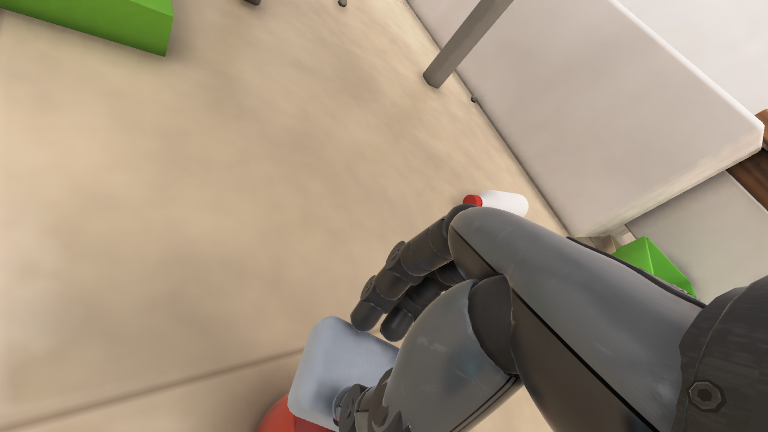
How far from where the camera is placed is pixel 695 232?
2.916 feet

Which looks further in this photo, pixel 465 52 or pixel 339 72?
pixel 465 52

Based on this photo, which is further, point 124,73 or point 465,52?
point 465,52

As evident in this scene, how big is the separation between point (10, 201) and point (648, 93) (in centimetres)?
106.9

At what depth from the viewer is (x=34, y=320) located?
20.7 cm

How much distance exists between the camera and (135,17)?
35.7cm

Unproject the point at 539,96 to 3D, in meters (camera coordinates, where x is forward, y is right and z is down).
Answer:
(0.962, 0.450, -0.346)

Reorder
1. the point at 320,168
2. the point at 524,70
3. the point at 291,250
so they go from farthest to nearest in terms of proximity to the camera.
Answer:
the point at 524,70
the point at 320,168
the point at 291,250

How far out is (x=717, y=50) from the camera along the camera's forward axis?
4.315 ft

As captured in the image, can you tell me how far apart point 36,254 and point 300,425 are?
220mm

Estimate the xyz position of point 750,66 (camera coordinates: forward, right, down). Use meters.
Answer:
(1.248, 1.376, -0.561)

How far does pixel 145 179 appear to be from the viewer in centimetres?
30.1

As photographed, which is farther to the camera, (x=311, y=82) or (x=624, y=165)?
(x=624, y=165)

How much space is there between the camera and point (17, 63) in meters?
0.293

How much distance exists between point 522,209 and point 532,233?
63.6 cm

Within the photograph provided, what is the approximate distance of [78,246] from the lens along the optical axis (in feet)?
0.796

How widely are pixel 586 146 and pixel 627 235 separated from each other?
68.5 centimetres

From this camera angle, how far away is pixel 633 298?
61 mm

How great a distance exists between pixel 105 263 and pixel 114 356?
69 millimetres

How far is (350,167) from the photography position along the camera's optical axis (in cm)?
49.4

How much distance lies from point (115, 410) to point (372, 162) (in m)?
0.418

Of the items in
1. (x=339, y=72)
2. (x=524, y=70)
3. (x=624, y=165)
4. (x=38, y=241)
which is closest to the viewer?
(x=38, y=241)

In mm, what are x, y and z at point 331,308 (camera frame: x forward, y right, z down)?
(337, -53, 94)
